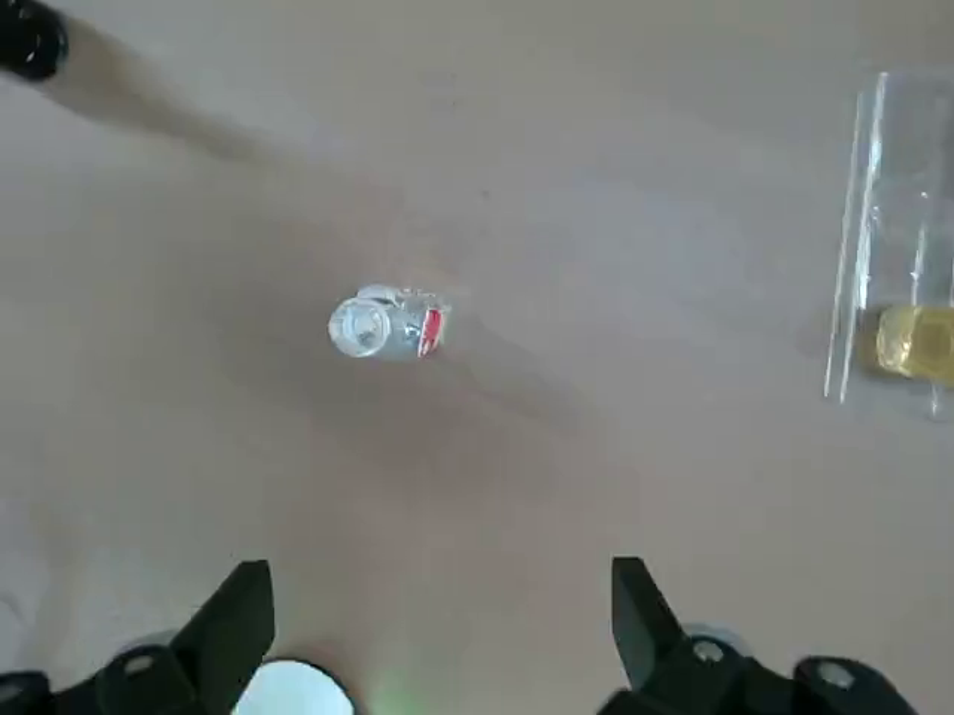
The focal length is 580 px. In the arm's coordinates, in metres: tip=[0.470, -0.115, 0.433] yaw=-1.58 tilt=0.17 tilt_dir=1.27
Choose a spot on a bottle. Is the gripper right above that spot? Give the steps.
Bottle: pixel (385, 323)
Where the gripper would land: (542, 385)
Gap right in the image ≈ -0.102 m
Gap up in the image ≈ 0.063 m
Image right, in the arm's axes = (cos(yaw), sin(yaw)) = (cos(-1.58), sin(-1.58)) = (-0.009, -1.000)
Image up, in the arm's axes = (-sin(yaw), cos(yaw)) = (1.000, -0.009)
Move = gap right · image right + gap up · image up = -0.102 · (-0.009, -1.000) + 0.063 · (1.000, -0.009) = (0.064, 0.101) m
Goal = tip + move = (0.470, -0.115) + (0.064, 0.101) = (0.534, -0.014) m
Length of the move = √(0.064² + 0.101²) = 0.120 m
Lined up (within 0.02 m)? 0.120 ≥ 0.02, so no
